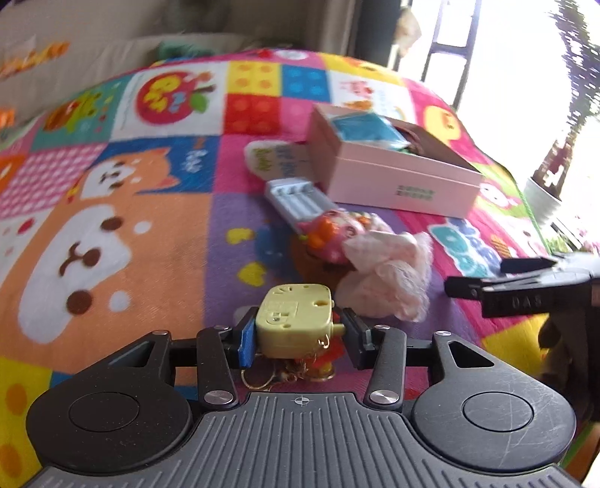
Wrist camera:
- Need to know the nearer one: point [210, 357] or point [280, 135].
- point [210, 357]
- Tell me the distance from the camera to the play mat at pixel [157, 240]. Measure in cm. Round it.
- 20 cm
